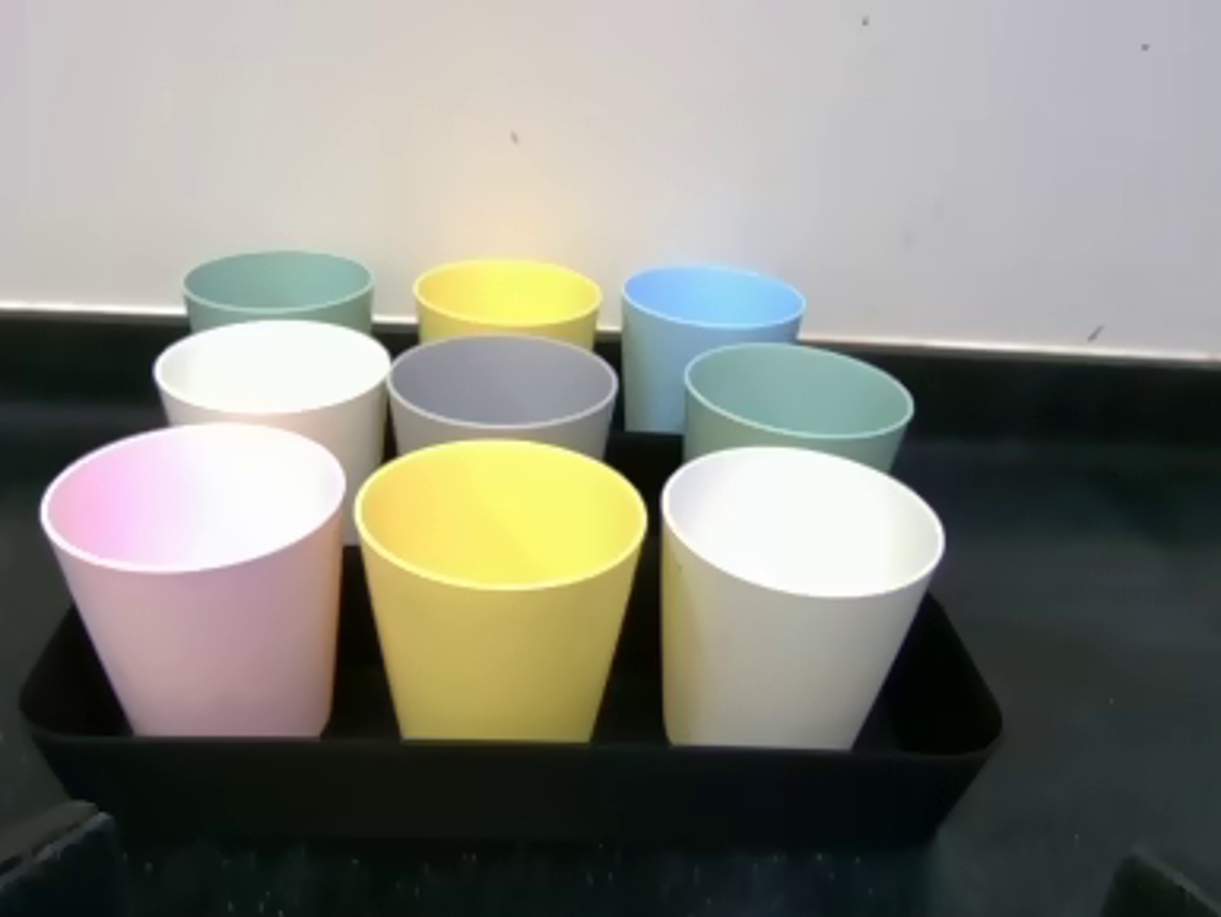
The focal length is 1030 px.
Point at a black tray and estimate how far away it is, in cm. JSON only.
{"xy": [521, 782], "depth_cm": 26.3}
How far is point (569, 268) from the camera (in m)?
0.46
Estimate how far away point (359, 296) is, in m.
0.40
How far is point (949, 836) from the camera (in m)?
0.29
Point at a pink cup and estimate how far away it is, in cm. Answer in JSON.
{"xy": [195, 579], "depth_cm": 24.1}
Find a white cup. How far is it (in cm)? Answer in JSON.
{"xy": [800, 594], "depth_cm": 23.6}
